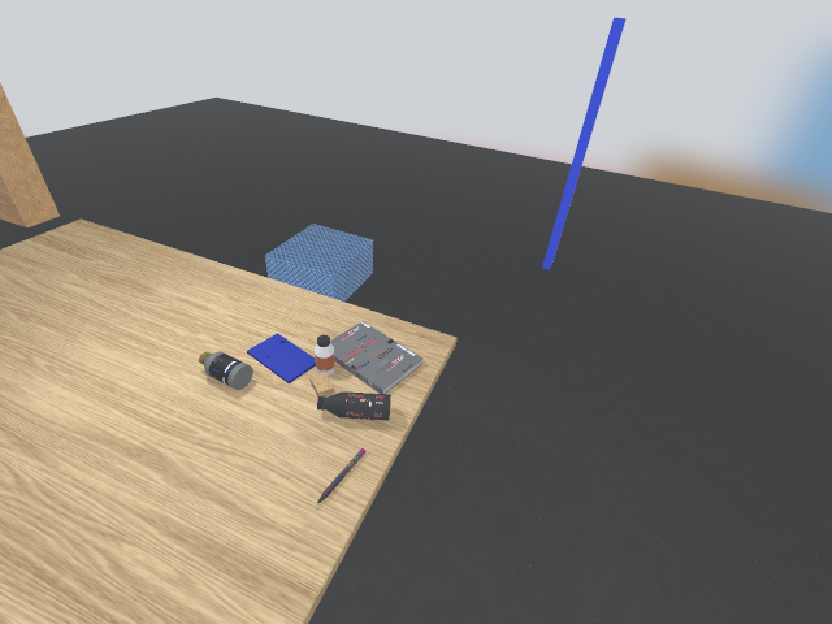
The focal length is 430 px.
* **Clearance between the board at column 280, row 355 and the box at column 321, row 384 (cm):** 3.6 cm
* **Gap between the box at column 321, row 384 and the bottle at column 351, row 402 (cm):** 2.3 cm
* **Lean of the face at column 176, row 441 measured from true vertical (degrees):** 90 deg
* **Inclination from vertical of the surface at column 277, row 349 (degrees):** 88 deg
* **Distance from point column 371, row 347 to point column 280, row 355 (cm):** 22.9 cm
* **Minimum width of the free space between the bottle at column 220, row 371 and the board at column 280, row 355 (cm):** 4.5 cm
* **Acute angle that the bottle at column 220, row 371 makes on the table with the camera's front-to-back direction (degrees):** 65 deg
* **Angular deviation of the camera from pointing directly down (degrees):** 53 deg
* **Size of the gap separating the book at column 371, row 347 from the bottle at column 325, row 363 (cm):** 1.0 cm
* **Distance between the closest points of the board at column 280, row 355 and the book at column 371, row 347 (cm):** 3.1 cm
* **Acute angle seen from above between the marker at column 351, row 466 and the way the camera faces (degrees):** 29 deg
